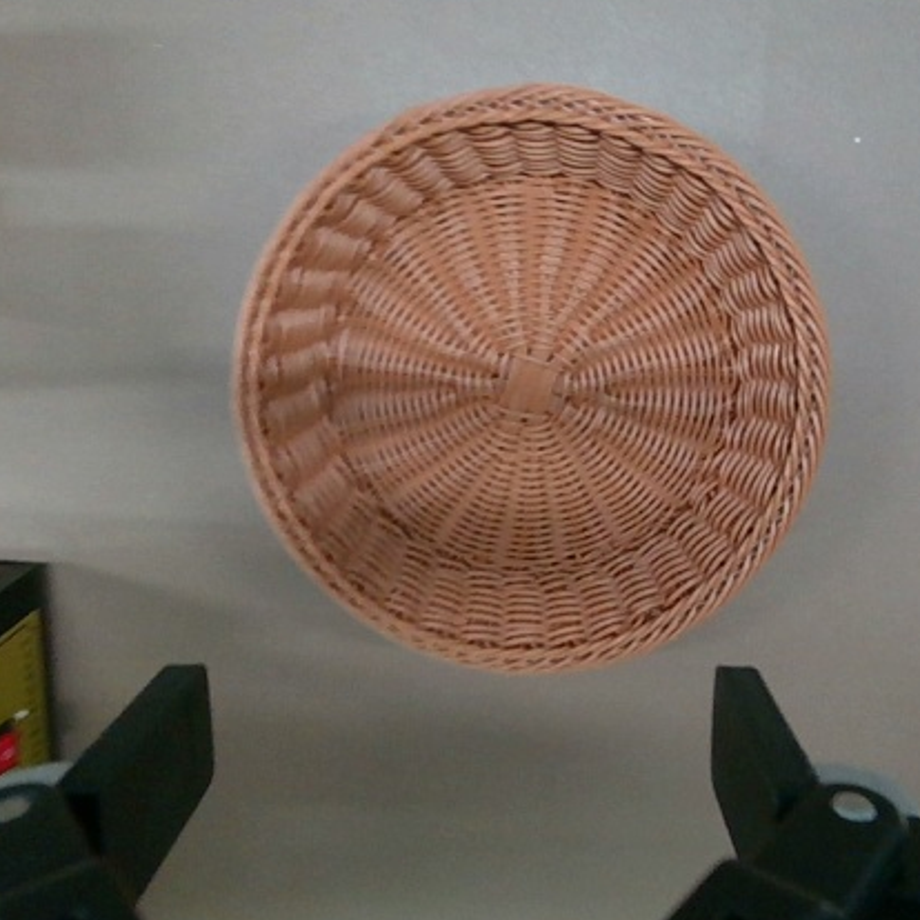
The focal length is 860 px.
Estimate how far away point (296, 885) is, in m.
0.544
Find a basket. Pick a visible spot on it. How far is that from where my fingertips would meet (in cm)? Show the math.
Where the fingertips would meet: at (468, 681), depth ≈ 16.3 cm
Basket: at (534, 347), depth ≈ 45.8 cm
Ahead = object depth - fingertip depth = 45.8 - 16.3 = 29.5 cm
Right of the fingertips ≈ 1.3 cm
Down from the fingertips ≈ -8.3 cm
Straight-line distance = √(ahead² + right² + down²) = √(29.5² + 1.3² + (-8.3)²) = 30.7 cm
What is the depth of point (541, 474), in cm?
47.3
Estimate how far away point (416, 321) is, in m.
0.460
